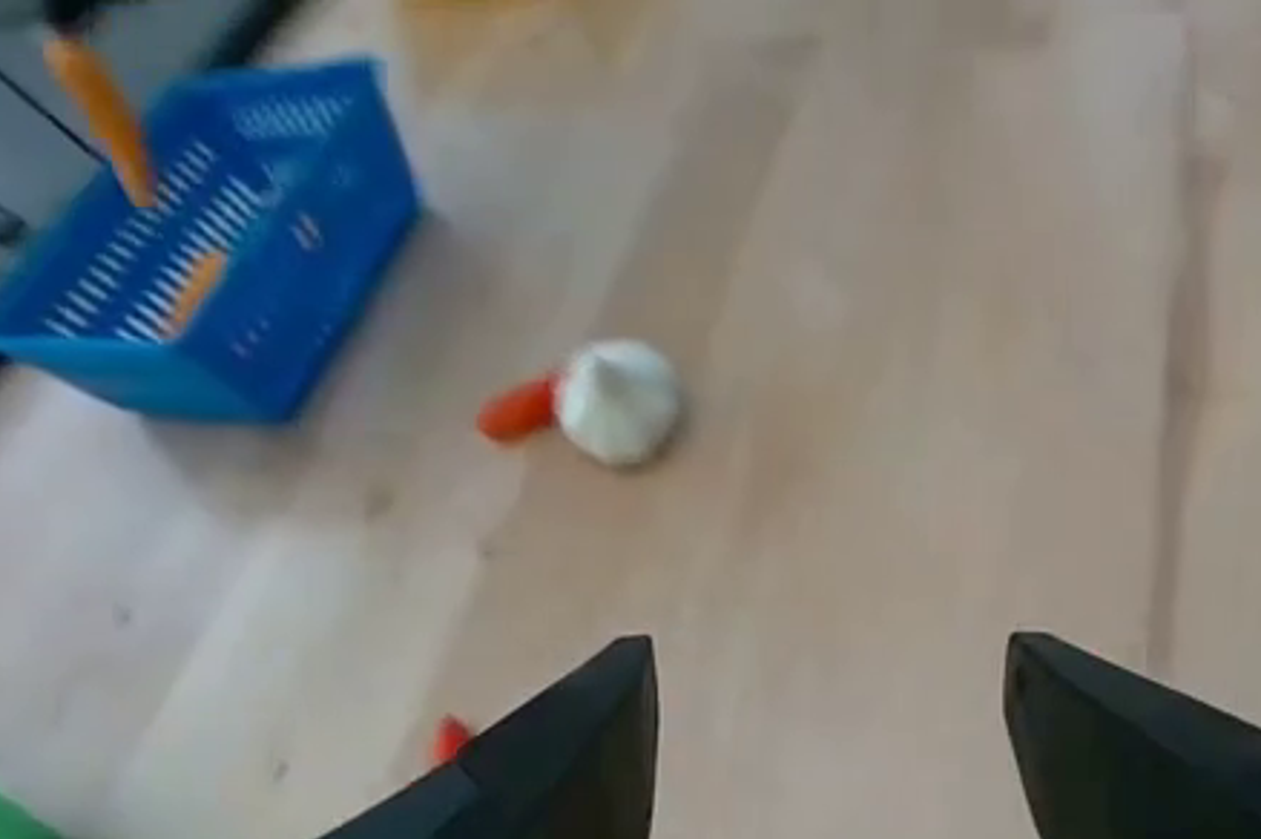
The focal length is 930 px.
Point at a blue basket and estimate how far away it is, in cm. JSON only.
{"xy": [277, 145], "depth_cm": 40.5}
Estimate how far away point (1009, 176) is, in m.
0.315
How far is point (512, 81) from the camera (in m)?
0.437
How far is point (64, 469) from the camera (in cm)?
36.7
